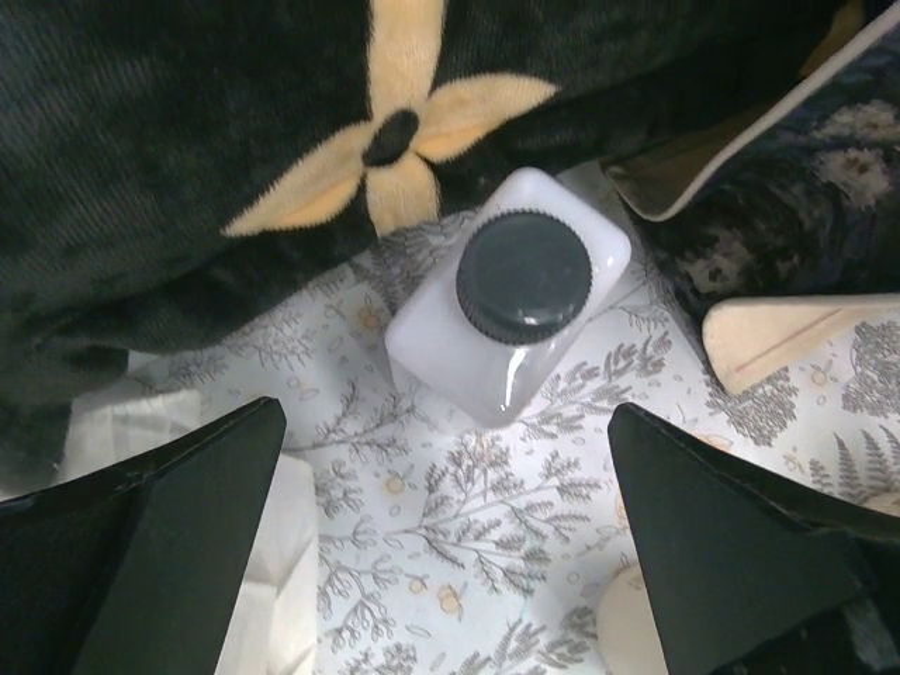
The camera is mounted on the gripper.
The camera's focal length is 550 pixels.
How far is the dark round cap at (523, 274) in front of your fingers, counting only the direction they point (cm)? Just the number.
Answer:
2.2
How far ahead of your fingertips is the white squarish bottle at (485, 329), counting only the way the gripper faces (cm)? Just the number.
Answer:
1.3
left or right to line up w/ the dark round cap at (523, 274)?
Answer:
right
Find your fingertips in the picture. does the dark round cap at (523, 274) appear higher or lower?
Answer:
higher
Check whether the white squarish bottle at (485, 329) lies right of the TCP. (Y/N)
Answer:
Y
